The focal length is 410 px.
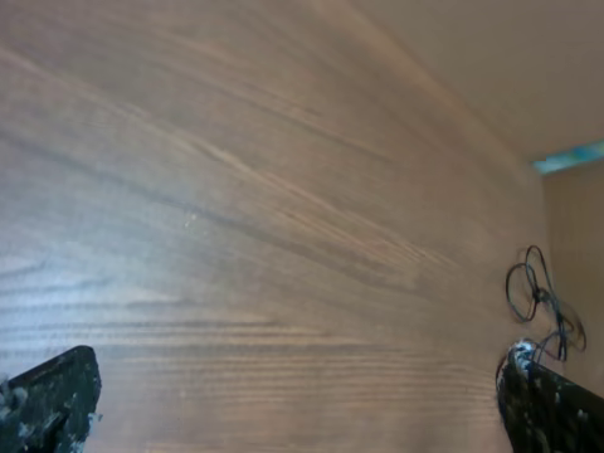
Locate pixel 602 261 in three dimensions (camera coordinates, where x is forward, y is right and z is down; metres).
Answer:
(0.904, 0.675, 0.078)

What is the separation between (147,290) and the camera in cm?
35.9

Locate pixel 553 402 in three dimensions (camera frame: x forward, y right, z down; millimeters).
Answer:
(75, 47, 33)

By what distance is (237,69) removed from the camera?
0.480 meters

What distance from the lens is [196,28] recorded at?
45.6cm

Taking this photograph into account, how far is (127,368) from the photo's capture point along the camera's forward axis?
13.16 inches

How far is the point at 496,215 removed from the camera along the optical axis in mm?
841

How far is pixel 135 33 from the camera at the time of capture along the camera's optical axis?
40.7 centimetres

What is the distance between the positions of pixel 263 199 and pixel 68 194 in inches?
7.72

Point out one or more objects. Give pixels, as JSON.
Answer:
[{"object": "cables", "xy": [541, 300]}]

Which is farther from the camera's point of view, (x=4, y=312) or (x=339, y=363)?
(x=339, y=363)

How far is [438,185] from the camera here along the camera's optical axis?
28.24 inches

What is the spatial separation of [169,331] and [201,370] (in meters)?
0.048

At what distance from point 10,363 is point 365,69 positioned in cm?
59.0

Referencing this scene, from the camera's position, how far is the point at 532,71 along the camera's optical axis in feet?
2.528

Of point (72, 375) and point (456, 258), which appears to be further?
point (456, 258)

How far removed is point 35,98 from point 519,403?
391 mm

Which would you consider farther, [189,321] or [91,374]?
[189,321]
